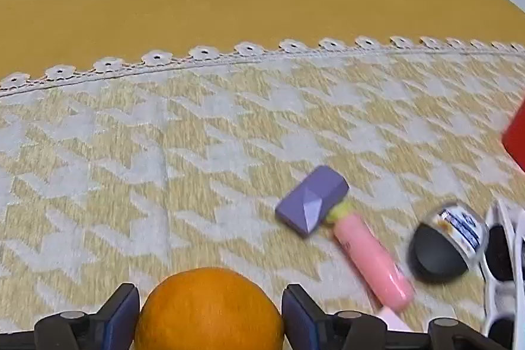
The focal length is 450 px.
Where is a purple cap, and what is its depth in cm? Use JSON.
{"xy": [325, 186], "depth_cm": 22.1}
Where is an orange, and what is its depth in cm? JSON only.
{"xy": [209, 334], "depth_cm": 12.3}
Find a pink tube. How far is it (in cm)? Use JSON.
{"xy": [370, 259], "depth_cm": 19.7}
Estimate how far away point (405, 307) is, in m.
0.19
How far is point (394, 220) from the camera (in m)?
0.23
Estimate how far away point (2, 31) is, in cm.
33.2
